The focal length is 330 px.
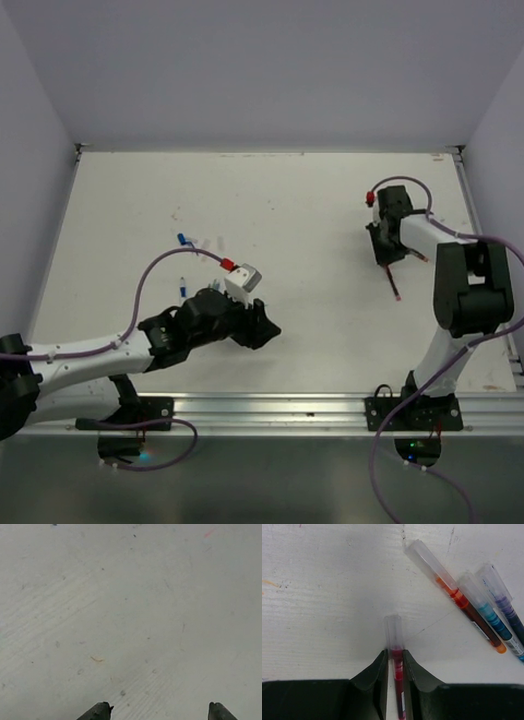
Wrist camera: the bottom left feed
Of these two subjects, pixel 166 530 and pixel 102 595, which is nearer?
pixel 102 595

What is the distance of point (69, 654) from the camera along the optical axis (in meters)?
0.243

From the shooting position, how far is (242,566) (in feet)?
1.085

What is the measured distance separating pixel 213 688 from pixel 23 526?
0.199 meters

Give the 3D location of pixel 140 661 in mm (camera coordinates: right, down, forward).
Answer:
(8, 32, 261)

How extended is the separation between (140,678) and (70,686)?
5.4 cm

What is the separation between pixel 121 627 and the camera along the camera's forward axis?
0.865 ft

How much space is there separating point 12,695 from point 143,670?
95mm

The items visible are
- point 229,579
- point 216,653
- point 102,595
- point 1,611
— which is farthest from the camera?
point 229,579

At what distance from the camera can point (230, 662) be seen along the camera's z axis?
0.291 meters

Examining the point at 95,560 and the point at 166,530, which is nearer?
the point at 95,560

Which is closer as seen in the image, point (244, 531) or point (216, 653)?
point (216, 653)

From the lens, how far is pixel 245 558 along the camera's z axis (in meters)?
0.336

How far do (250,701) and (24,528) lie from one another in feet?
0.781

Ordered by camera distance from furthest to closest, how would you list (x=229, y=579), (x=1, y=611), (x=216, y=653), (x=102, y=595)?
(x=229, y=579) > (x=216, y=653) > (x=102, y=595) > (x=1, y=611)

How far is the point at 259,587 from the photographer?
0.332 m

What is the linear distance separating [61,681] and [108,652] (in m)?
0.041

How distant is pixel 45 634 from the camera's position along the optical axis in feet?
0.794

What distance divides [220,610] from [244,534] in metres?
0.101

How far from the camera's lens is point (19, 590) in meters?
0.245

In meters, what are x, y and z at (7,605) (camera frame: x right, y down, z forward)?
(-0.083, -0.010, 0.239)

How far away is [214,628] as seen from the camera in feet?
0.970

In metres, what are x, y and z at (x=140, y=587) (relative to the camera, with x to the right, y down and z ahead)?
(0.009, -0.029, 0.280)
